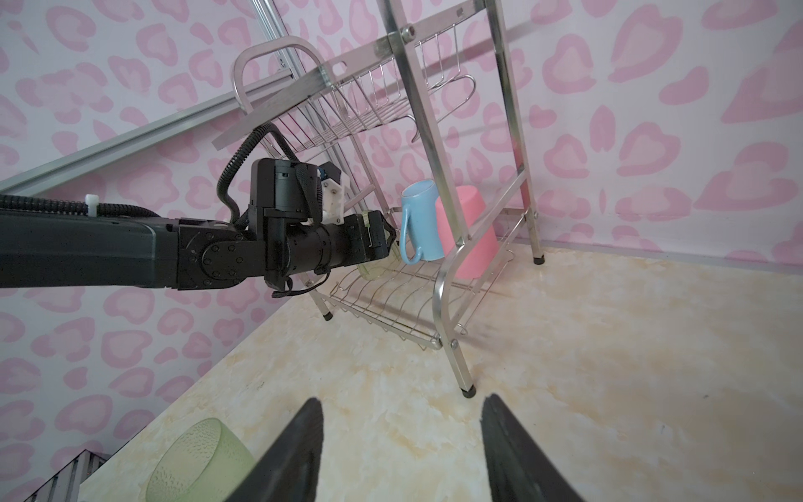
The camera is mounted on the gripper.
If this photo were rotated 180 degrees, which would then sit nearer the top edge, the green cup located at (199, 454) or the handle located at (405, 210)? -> the green cup
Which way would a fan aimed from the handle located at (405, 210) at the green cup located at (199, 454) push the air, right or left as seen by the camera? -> left
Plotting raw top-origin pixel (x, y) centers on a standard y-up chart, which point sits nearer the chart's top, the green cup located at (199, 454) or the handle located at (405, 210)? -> the green cup
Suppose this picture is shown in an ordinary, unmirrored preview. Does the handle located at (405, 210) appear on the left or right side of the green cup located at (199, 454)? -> right
